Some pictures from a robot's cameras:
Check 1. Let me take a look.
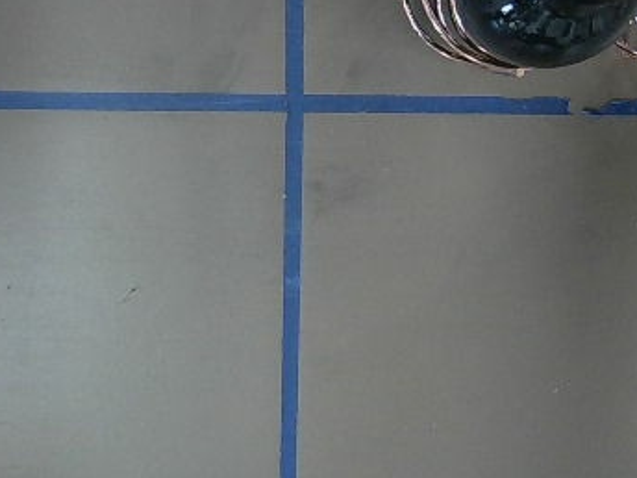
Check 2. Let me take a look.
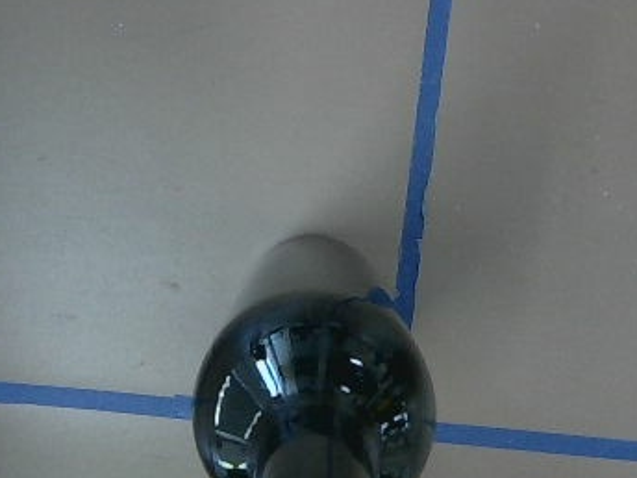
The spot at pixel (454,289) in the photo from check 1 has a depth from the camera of 50.3 cm.
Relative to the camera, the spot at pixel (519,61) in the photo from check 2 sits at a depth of 38.7 cm.
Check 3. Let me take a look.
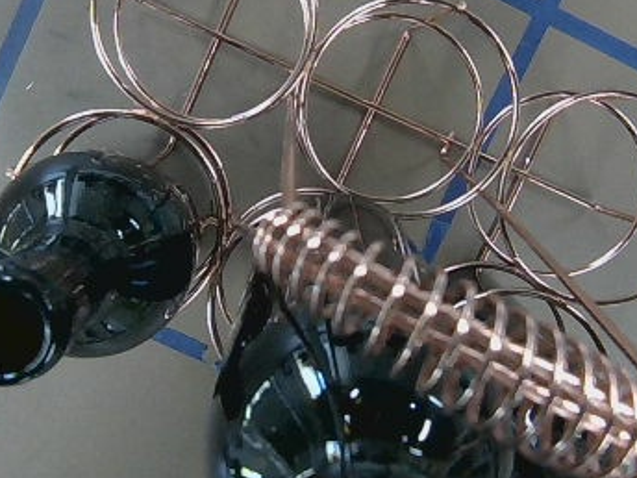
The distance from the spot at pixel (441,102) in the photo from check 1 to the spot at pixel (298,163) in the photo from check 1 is 8.7 cm.
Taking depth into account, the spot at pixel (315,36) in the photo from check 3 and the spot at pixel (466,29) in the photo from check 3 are 7.7 cm apart.
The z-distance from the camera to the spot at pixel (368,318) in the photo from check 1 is 50.7 cm.
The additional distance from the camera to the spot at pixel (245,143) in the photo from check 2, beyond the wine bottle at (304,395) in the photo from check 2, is 16.2 cm.
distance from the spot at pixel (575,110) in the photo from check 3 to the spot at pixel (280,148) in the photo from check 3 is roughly 15.5 cm
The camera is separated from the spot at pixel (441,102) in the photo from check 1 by 47.8 cm.
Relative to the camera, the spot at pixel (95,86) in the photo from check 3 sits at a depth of 43.3 cm.
